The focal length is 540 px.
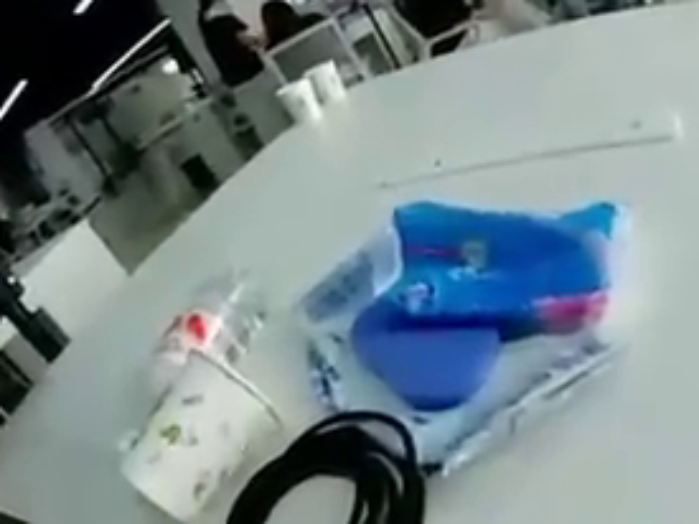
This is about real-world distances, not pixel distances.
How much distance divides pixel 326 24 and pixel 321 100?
1.817m

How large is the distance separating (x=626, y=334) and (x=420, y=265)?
5.07 inches

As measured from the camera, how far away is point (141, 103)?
5073 millimetres

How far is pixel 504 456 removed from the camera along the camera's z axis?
0.215 meters

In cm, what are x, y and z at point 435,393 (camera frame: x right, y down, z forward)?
(4.3, 6.4, 25.7)

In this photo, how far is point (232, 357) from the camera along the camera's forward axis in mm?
375

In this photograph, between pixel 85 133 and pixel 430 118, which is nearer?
pixel 430 118

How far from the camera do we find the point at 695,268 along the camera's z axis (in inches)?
9.84

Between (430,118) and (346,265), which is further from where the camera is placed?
(430,118)

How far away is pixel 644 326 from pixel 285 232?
1.353ft

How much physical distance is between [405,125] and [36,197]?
17.468 ft

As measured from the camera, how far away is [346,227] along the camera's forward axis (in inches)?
20.13

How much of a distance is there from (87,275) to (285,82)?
1.478 metres

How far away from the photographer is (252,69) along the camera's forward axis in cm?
350.1

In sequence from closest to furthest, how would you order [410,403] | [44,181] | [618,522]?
[618,522] → [410,403] → [44,181]

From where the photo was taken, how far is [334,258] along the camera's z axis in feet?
1.531

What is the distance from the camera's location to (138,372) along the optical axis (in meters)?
0.485

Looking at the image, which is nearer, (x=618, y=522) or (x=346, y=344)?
(x=618, y=522)

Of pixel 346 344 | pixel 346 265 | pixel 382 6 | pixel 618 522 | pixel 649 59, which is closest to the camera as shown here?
pixel 618 522

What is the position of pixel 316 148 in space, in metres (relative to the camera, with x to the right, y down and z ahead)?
(-0.052, -0.182, 0.843)

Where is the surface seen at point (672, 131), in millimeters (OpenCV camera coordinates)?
(263, -121, 381)

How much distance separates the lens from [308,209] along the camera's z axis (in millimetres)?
612

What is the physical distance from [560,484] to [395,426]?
78 millimetres
